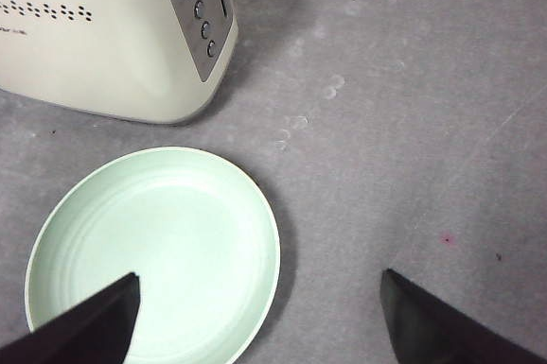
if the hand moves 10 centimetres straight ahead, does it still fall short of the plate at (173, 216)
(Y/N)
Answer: Y
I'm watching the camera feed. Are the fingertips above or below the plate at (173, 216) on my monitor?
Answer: below
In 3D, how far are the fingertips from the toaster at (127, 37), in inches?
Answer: around 9.5 inches
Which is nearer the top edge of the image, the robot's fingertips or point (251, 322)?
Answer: the robot's fingertips
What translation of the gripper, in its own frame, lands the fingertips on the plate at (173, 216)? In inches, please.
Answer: left: 3.0 inches; down: 3.5 inches; forward: 9.0 inches
